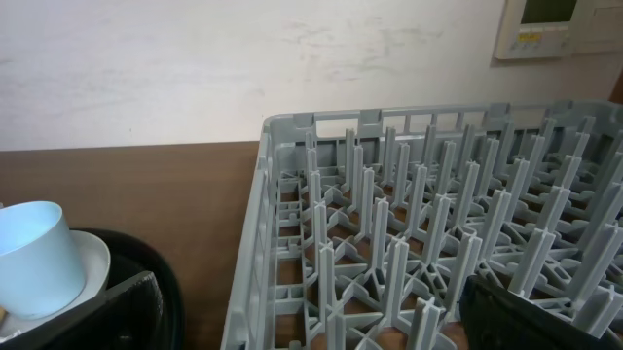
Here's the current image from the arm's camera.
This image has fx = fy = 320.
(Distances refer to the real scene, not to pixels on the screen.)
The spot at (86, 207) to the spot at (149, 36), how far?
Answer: ~11.9 inches
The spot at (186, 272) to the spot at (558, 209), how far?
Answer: ~14.4 inches
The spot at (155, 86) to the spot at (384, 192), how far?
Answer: ~17.9 inches
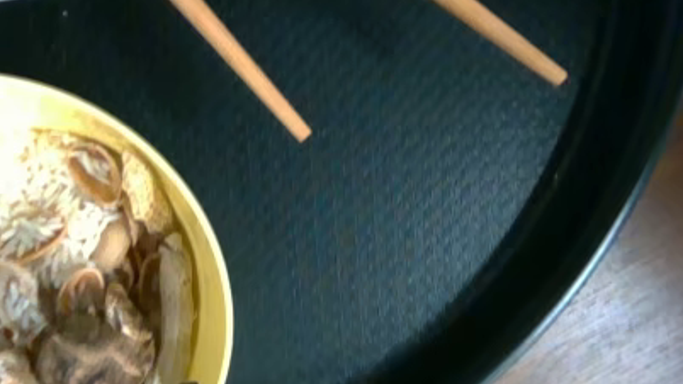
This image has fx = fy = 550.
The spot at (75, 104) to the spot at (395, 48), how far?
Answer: ~4.1 inches
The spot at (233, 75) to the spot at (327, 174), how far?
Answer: ~1.7 inches
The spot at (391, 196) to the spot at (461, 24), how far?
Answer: ~2.4 inches
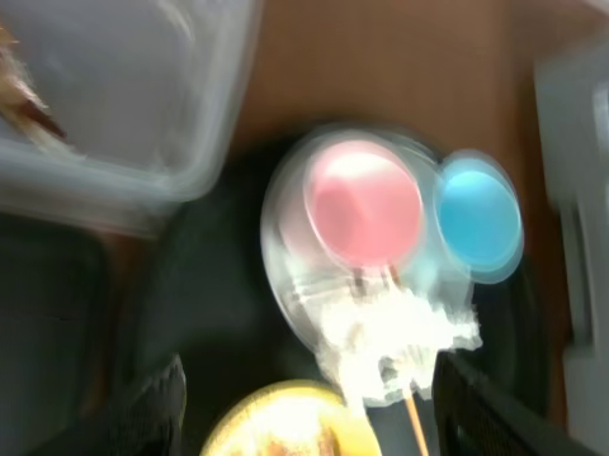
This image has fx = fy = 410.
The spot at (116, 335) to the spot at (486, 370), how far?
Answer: ~12.2 inches
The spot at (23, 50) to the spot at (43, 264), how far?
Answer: ~5.7 inches
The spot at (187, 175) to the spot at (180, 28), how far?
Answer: ~4.7 inches
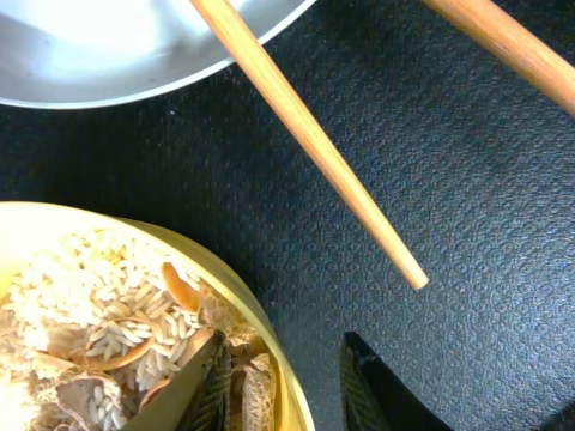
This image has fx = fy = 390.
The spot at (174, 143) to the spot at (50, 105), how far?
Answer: ~1.3 inches
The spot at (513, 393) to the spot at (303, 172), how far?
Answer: ~4.0 inches
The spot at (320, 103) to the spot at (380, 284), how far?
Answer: ~2.4 inches
